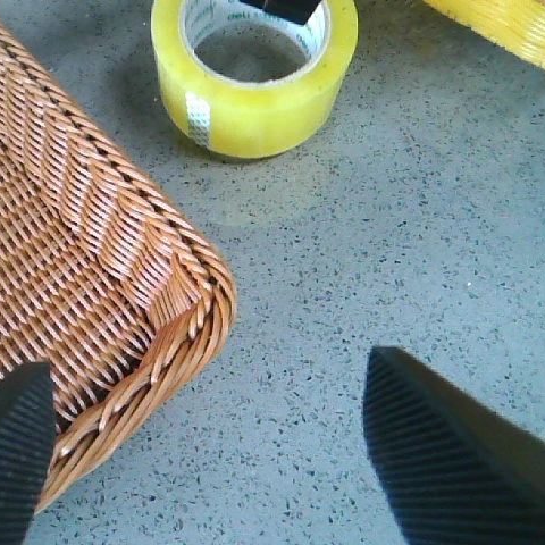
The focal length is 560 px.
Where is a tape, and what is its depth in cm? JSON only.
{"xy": [250, 115], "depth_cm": 29.2}
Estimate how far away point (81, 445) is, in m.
0.202
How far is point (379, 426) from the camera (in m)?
0.105
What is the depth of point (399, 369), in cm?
9.9
